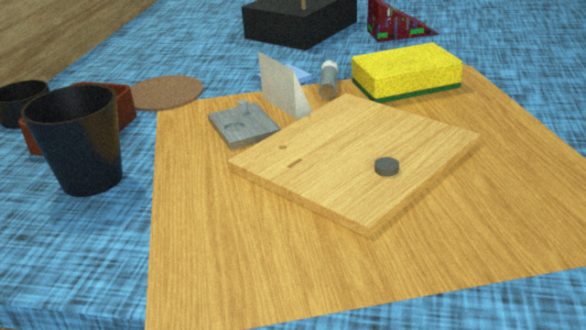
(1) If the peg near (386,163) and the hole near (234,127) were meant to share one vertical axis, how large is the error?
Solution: About 18.1 centimetres
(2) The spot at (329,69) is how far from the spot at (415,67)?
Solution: About 10.6 centimetres
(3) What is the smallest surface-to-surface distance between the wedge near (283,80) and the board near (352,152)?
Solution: About 1.0 centimetres
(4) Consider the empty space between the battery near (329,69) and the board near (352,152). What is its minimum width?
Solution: About 1.3 centimetres
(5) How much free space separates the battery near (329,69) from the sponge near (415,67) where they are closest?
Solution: About 1.8 centimetres
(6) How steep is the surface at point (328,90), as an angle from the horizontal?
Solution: About 90 degrees
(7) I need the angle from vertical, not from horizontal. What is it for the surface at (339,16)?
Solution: About 0 degrees
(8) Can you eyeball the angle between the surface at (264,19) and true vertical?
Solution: About 0 degrees
